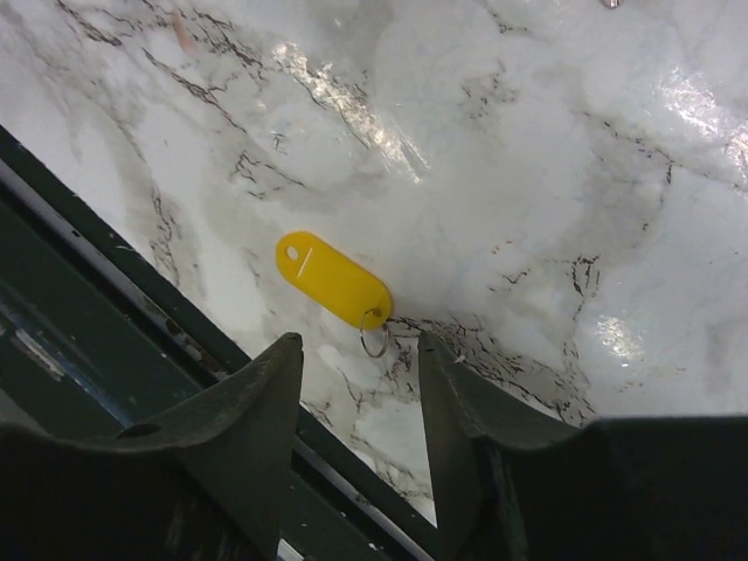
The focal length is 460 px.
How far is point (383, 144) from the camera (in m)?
0.15
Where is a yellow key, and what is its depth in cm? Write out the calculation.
Location: (312, 265)
Edge pixels: (278, 242), (387, 317)
Apparent size = sqrt((387 - 278)^2 + (317 - 242)^2) = 132 px
Real size: about 4.9 cm
Depth = focal length * real size / apparent size = 460 * 4.9 / 132 = 17.1 cm
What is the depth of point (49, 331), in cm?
24.3
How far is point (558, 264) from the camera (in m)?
0.14
